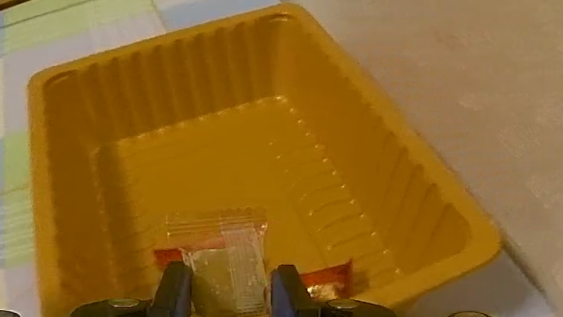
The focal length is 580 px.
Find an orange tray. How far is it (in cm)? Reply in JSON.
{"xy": [242, 111], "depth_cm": 45.4}
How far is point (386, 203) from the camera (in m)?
0.33
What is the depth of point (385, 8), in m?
0.39
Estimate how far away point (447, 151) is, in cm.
36.7
